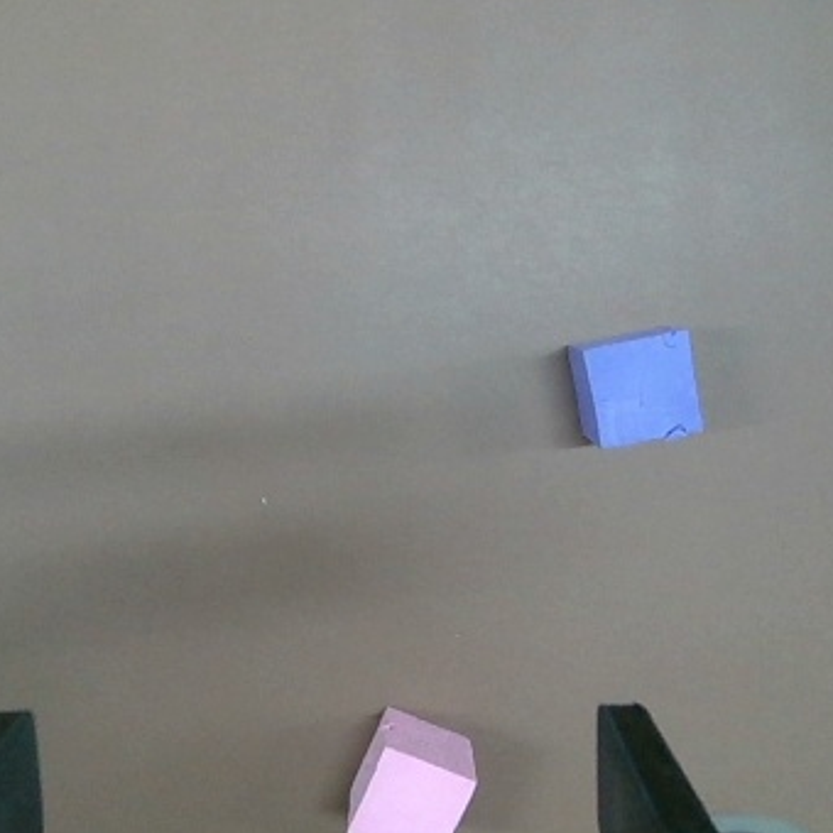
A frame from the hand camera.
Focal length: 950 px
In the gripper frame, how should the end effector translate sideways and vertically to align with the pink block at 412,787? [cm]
right by 3.2, then down by 23.0
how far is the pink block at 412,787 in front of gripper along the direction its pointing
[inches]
14.6
